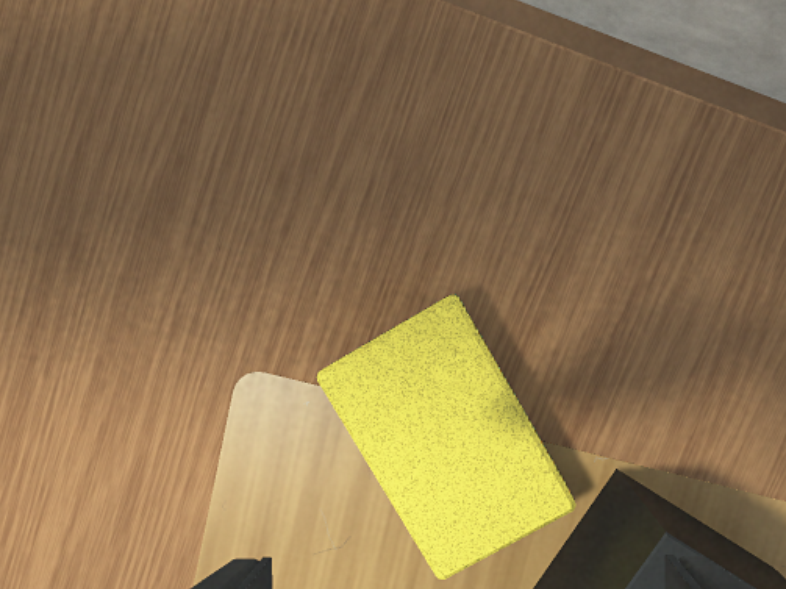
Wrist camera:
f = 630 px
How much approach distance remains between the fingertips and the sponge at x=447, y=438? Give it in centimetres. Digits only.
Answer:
12.9
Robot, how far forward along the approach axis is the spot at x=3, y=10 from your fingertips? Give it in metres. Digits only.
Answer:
0.149
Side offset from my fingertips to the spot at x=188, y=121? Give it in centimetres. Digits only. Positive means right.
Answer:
-12.1
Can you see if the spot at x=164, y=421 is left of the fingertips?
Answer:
Yes.
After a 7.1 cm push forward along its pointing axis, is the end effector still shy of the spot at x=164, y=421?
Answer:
Yes.
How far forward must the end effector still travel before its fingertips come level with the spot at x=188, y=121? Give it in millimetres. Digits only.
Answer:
151
